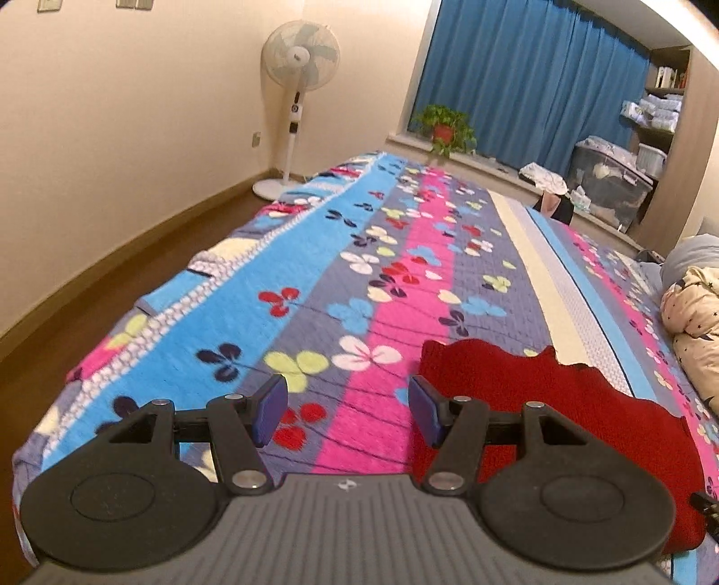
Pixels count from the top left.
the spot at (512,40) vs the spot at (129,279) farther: the spot at (512,40)
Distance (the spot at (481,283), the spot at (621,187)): 202.4 centimetres
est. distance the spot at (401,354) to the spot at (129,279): 118.4 centimetres
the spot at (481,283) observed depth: 64.6 centimetres
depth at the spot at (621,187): 163.7 centimetres
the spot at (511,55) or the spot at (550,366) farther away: the spot at (511,55)
